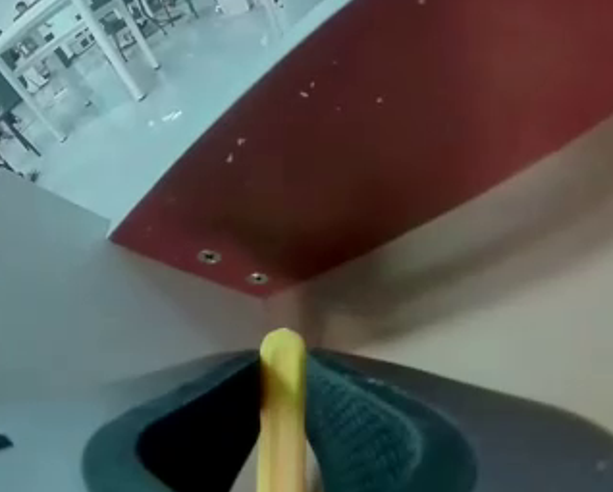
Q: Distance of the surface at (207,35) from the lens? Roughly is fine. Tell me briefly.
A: In this image, the depth of the surface at (207,35) is roughly 187 cm.
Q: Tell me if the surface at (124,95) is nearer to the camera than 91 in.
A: Yes
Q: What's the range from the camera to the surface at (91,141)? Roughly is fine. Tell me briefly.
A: The z-distance from the camera to the surface at (91,141) is 137 cm.
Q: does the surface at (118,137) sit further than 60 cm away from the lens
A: Yes
